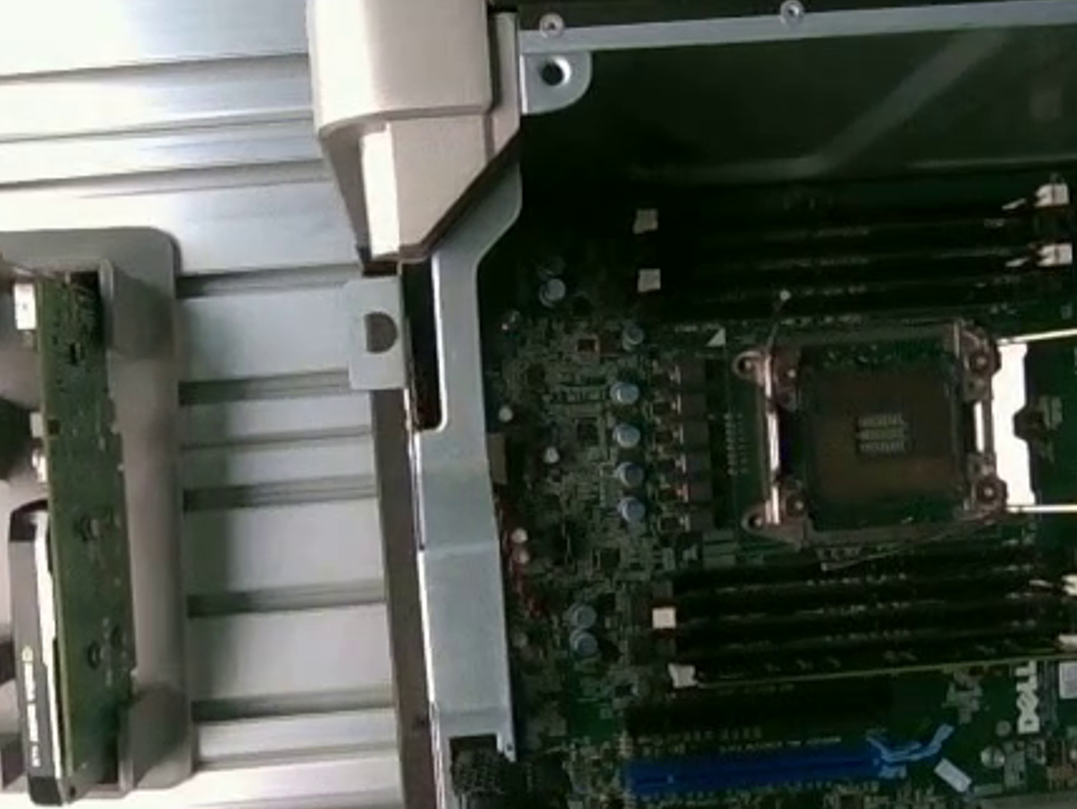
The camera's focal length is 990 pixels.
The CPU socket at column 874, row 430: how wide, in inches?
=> 3.3
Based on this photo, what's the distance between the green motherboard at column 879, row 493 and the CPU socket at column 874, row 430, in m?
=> 0.023
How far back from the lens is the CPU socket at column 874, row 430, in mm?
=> 352
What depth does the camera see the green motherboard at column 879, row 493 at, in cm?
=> 35.3
